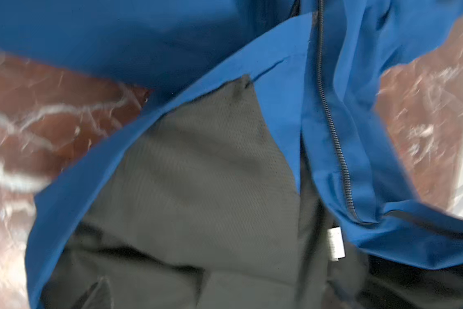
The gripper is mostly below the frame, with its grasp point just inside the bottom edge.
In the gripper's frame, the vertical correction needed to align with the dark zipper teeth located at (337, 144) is 3 centimetres down.
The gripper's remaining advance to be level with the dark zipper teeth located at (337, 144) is 17 centimetres.
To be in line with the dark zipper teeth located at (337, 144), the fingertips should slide 12 centimetres to the right.
